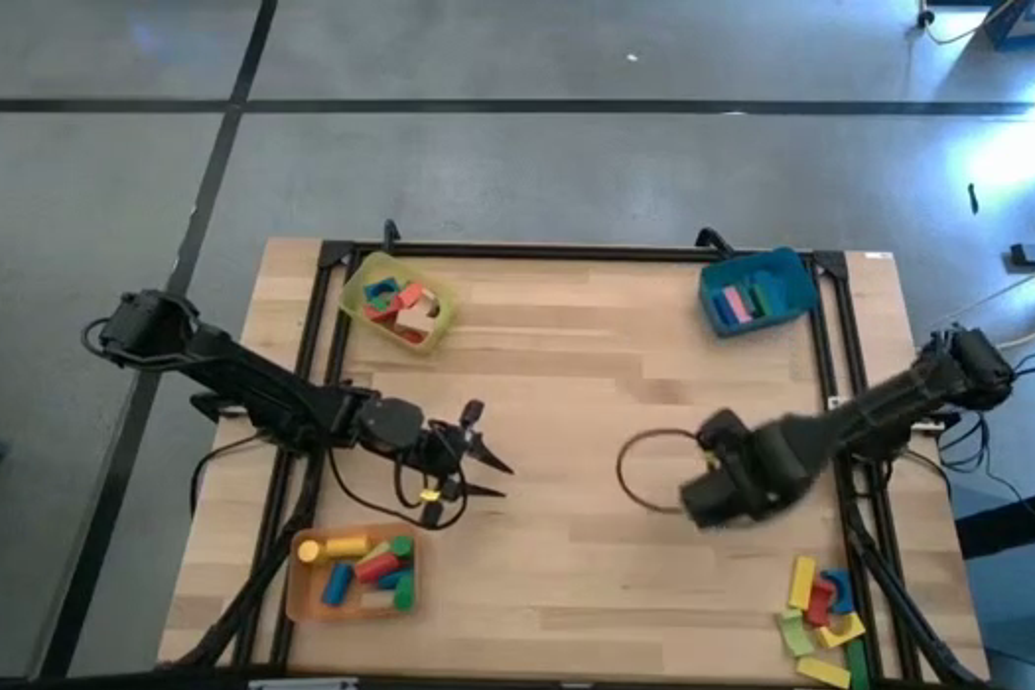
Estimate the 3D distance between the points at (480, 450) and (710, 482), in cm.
32.6
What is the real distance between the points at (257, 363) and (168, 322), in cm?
10.8
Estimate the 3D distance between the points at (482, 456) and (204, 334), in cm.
37.5
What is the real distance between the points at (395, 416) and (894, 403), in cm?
55.9
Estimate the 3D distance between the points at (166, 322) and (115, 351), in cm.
6.0
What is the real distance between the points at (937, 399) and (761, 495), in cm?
20.2
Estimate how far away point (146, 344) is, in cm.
70.9
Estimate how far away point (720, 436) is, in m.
0.800
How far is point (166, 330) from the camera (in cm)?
73.1
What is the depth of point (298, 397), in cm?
78.6
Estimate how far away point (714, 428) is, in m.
0.806
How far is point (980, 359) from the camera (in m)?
0.672
